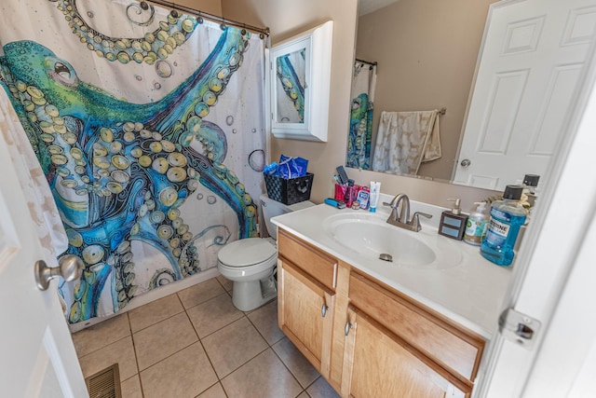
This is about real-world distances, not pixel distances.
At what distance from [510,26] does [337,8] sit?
31.3 inches

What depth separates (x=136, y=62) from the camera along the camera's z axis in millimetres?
1389

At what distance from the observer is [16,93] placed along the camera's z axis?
1.12 m

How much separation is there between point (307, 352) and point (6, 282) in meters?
1.11

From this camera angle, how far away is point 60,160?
4.13ft

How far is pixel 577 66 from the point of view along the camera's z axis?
71cm

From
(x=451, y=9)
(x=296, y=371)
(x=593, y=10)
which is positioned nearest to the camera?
(x=593, y=10)

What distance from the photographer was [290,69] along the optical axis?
1.53 m

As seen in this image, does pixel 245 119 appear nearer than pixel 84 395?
No

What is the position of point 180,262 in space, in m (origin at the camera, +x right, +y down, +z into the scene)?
(-0.89, 0.48, 1.82)

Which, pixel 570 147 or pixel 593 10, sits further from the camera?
pixel 593 10

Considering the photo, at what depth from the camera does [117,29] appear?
4.30 feet

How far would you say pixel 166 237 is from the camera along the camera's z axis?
1.71m

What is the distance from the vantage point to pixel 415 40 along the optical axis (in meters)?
1.02

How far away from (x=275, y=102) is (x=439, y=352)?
160 cm

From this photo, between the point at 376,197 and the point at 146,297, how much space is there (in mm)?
1740

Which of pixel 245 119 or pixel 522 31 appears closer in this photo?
pixel 522 31

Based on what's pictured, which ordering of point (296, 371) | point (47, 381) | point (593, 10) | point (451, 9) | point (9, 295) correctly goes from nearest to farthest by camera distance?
point (9, 295) → point (47, 381) → point (593, 10) → point (451, 9) → point (296, 371)

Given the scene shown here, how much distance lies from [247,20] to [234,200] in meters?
1.43

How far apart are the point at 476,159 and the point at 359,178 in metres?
0.54

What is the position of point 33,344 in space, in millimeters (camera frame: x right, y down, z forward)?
(-473, 260, 434)

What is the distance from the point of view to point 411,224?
1.07 metres

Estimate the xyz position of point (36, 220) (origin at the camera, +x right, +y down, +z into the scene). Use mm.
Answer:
(-1094, 90, 1013)
